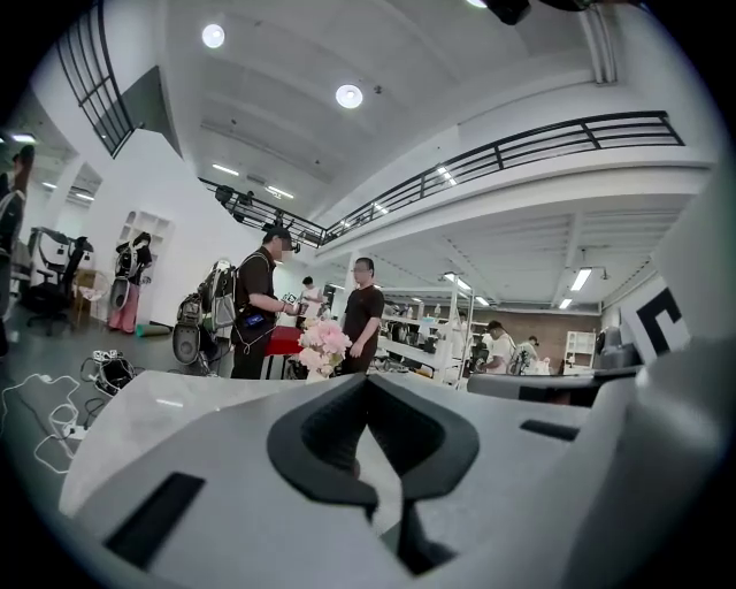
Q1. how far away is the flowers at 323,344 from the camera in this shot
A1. About 40.2 cm

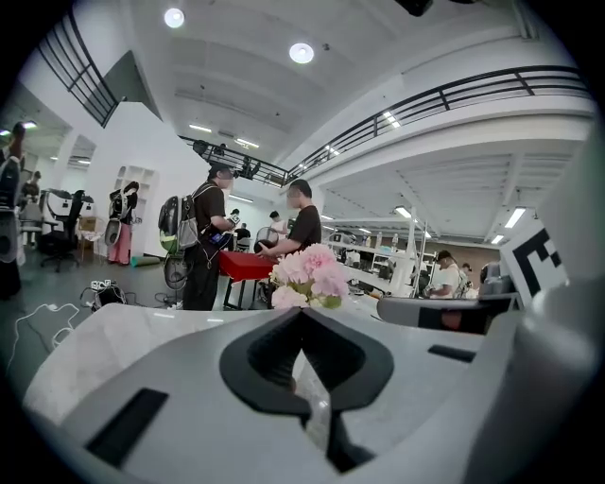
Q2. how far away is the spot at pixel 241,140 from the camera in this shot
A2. About 595.4 cm

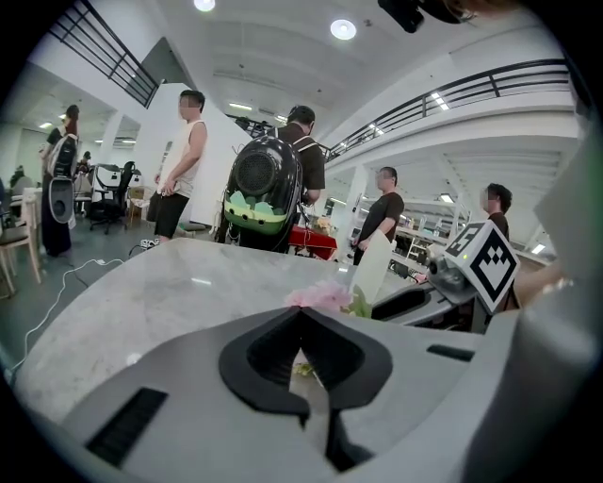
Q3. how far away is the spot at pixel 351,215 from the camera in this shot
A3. About 287.2 cm

